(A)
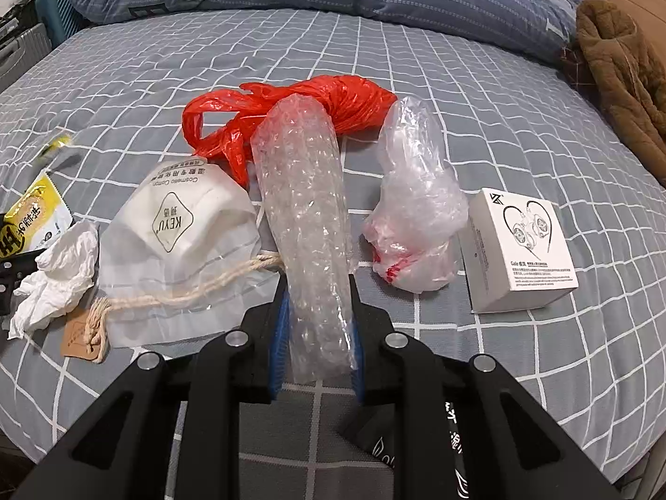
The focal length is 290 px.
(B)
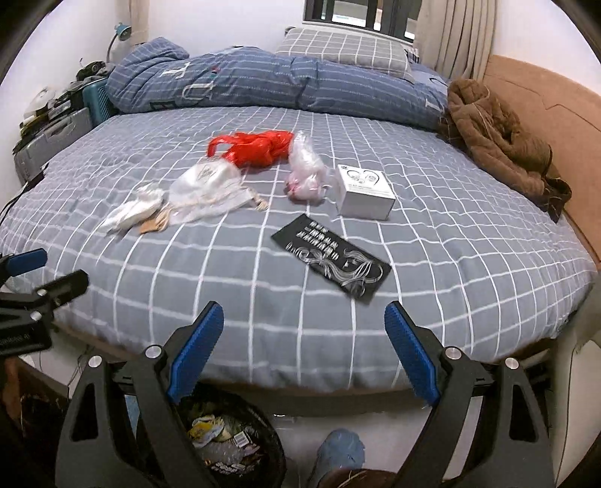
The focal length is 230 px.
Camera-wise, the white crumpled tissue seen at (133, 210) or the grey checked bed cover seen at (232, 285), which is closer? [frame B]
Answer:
the grey checked bed cover
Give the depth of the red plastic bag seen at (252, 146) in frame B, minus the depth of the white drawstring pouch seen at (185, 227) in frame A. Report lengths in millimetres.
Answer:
185 mm
